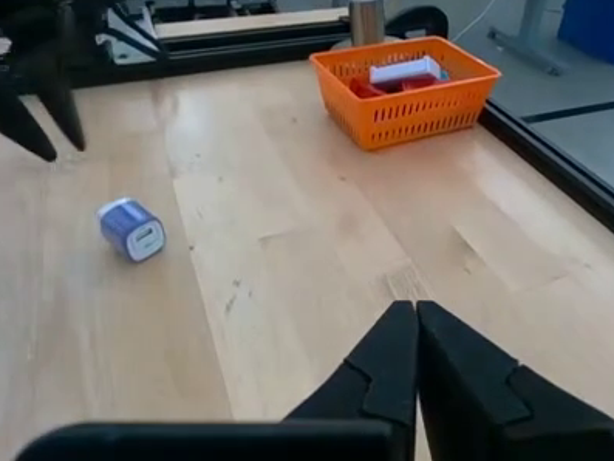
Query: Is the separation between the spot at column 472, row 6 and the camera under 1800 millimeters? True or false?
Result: False
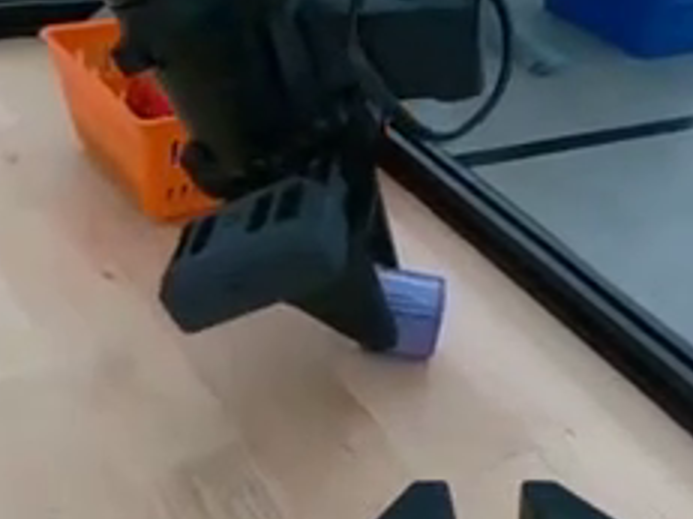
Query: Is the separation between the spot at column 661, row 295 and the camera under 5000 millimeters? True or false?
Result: True
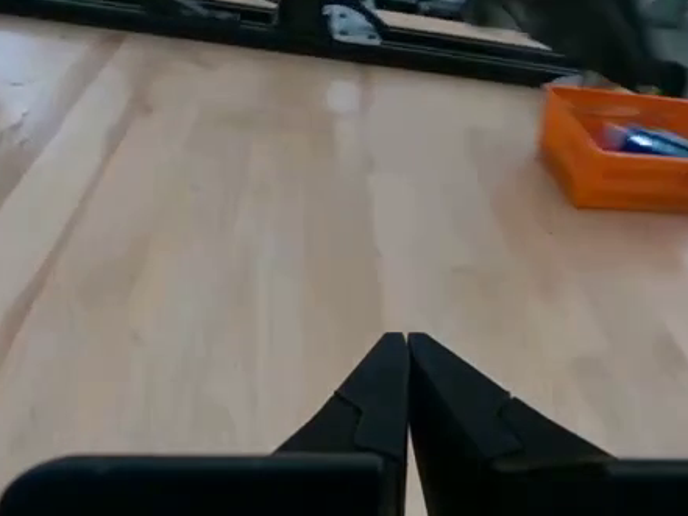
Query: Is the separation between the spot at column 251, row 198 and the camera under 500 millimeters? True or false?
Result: True
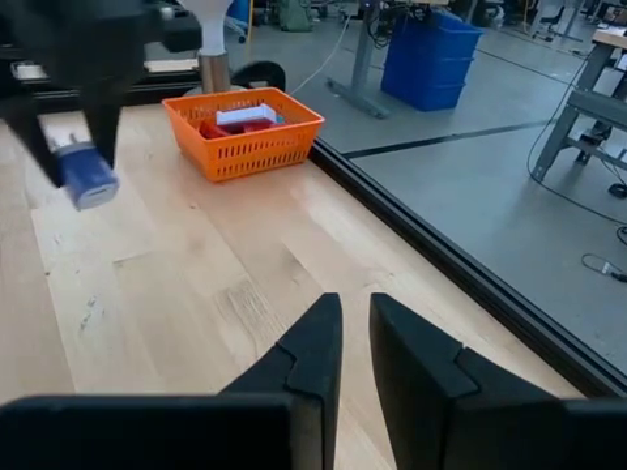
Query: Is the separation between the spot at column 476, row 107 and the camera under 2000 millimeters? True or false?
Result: False
